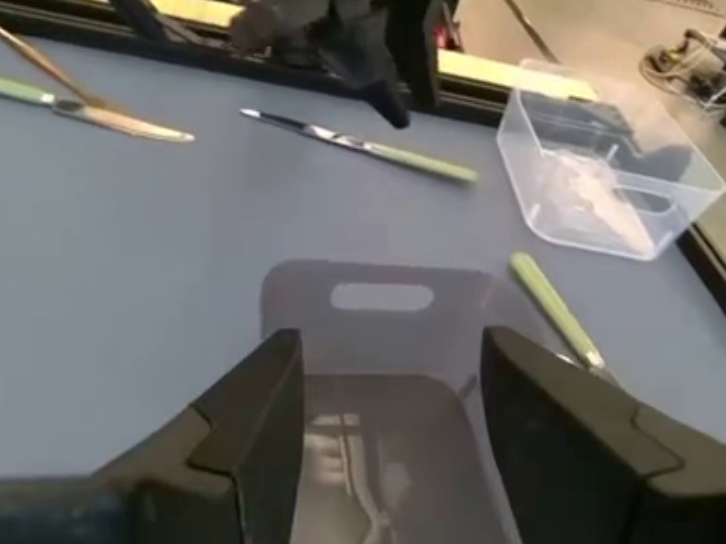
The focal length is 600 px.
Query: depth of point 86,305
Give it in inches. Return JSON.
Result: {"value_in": 14}
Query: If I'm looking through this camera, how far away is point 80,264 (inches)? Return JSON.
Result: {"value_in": 14}
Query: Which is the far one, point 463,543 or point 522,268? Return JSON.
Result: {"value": "point 522,268"}
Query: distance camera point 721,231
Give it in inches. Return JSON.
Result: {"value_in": 94}
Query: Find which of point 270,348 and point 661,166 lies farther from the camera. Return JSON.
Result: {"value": "point 661,166"}
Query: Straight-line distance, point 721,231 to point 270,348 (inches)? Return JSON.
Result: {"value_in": 106}
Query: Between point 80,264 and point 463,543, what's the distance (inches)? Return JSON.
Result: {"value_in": 11}
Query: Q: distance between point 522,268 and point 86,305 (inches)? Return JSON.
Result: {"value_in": 12}
